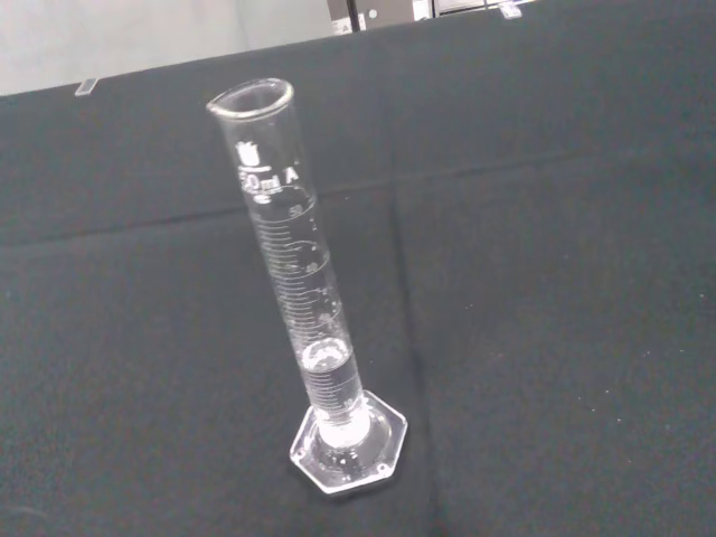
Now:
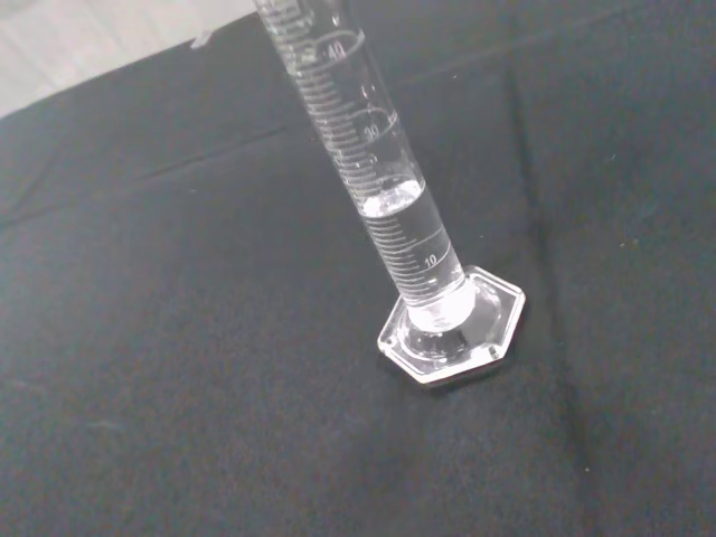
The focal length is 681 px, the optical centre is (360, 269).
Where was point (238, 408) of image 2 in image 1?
[162, 504]
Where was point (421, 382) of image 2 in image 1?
[325, 492]
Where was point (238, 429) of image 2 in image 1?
[163, 523]
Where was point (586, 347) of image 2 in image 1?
[451, 472]
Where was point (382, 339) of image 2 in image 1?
[293, 451]
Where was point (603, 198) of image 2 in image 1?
[464, 343]
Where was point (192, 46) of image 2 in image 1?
[77, 93]
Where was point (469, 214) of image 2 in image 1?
[361, 339]
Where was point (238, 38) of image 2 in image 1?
[131, 98]
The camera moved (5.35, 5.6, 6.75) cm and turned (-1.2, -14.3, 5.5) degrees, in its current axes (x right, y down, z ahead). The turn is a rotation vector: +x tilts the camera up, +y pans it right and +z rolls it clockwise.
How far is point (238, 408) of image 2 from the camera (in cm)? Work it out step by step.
Match in image 1: (162, 504)
Lens distortion: small
Corrected for the turn = (162, 504) rotated by (1.2, 14.3, -5.5) degrees = (359, 489)
Parallax in x = 359 - 238 = 121 px
Pixels from centre = 359 - 360 = -1 px
Depth = (focal length * move right - pixels from centre * move ahead) / parallax = (681 * 5.35 - (-1) * 6.75) / 121 = (3643.35 - (-6.75)) / 121 = 3650.1 / 121 = 30.2 cm
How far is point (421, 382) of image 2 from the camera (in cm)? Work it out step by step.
Match in image 1: (325, 492)
Lens distortion: small
Corrected for the turn = (325, 492) rotated by (1.2, 14.3, -5.5) degrees = (518, 475)
Parallax in x = 518 - 421 = 97 px
Pixels from centre = 518 - 360 = 158 px
Depth = (focal length * move right - pixels from centre * move ahead) / parallax = (681 * 5.35 - 158 * 6.75) / 97 = (3643.35 - 1066.5) / 97 = 2576.85 / 97 = 26.6 cm
